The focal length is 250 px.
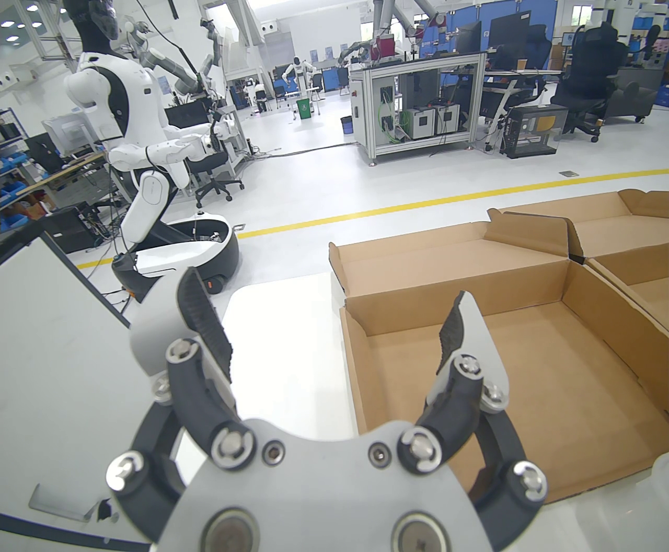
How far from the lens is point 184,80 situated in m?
2.621

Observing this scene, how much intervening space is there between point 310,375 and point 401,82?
3385 millimetres

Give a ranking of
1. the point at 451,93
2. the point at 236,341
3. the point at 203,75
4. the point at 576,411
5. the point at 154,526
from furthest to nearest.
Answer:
the point at 203,75
the point at 451,93
the point at 236,341
the point at 576,411
the point at 154,526

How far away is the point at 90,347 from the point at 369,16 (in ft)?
22.592

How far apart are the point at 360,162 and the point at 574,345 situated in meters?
2.998

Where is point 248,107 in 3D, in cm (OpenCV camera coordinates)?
(-191.5, -425.9, 603.3)

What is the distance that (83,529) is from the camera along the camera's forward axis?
0.275 m

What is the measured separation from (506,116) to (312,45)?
474.2 centimetres

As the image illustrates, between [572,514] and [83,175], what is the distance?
4457 mm

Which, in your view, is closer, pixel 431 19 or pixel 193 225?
pixel 193 225

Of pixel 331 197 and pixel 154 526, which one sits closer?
pixel 154 526

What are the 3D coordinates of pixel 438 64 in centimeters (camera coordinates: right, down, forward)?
(107.8, -205.4, 226.6)

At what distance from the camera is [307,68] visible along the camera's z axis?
198.87 inches

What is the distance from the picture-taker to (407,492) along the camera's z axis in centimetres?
5.1

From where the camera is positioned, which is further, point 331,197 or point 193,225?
point 331,197

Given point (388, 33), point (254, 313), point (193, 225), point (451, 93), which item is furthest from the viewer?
point (451, 93)

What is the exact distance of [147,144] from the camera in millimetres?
1132

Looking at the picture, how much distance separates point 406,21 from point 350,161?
160.2 cm

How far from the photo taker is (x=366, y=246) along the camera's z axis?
55.7 centimetres

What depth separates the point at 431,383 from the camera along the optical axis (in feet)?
0.942

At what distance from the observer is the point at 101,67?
0.920m

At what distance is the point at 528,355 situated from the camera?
0.955ft

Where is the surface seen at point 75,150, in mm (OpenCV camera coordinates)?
(-3336, -1711, 3063)
